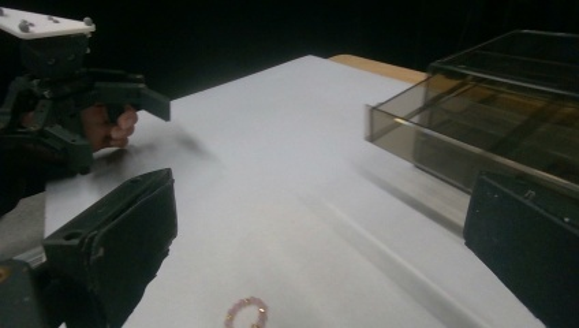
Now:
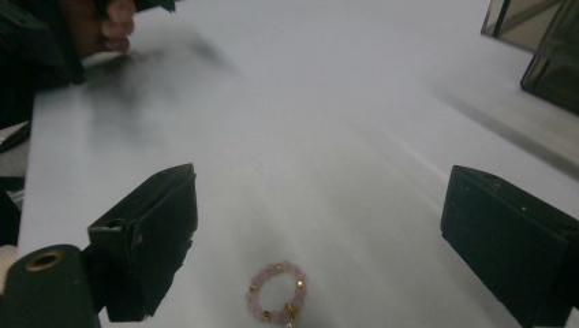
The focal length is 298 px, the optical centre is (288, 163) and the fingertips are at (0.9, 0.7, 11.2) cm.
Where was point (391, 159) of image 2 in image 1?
[328, 221]
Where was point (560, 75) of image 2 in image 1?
[435, 157]
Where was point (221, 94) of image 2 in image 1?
[203, 178]
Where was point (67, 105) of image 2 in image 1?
[76, 192]
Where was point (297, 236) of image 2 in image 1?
[260, 279]
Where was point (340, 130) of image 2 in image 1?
[291, 201]
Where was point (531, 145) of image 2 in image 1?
[418, 205]
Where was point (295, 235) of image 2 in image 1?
[259, 278]
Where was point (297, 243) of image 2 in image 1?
[260, 285]
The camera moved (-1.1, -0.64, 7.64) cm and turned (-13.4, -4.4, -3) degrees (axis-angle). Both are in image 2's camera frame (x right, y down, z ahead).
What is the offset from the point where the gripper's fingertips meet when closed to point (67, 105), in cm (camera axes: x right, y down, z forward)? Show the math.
Same point in image 1: (76, 192)
Lens distortion: small
Without the rotation = (76, 192) rotated by (13.4, 4.4, 3) degrees = (108, 112)
Shift in x = 108 - 67 = 41 px
Pixels from centre = 108 - 288 = -180 px
Depth = (focal length × move right - pixels from centre × move ahead) / shift = (298 × (-1.1) - (-180) × 7.64) / 41 = (-327.8 - (-1375.2)) / 41 = 1047.4 / 41 = 25.5 cm
Right of the camera ≈ -19.1 cm
Down from the camera ≈ -5.0 cm
From the fingertips = (right, down, depth) - fingertips = (-19.1, -5.0, 25.5) - (0.9, 0.7, 11.2) = (-20.0, -5.7, 14.3) cm
If I closed now, would that point be between the fingertips? no
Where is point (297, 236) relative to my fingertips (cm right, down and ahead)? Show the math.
Same point in image 1: (260, 279)
Lens distortion: small
Without the rotation = (260, 279) rotated by (13.4, 4.4, 3) degrees = (280, 203)
Shift in y = 203 - 236 = -33 px
Pixels from centre = 203 - 163 = 40 px
Depth = (focal length × move down - pixels from centre × move ahead) / shift = (298 × (-0.64) - 40 × 7.64) / (-33) = (-190.72 - 305.6) / (-33) = -496.32 / (-33) = 15.0 cm
Right of the camera = (x - centre x) × depth / focal length = (297 - 288) × 15.0 / 298 = 0.5 cm
Down from the camera = (y - centre y) × depth / focal length = (236 - 163) × 15.0 / 298 = 3.7 cm
From the fingertips = (right, down, depth) - fingertips = (0.5, 3.7, 15.0) - (0.9, 0.7, 11.2) = (-0.4, 3.0, 3.8) cm
If I closed now, would that point be between the fingertips? no
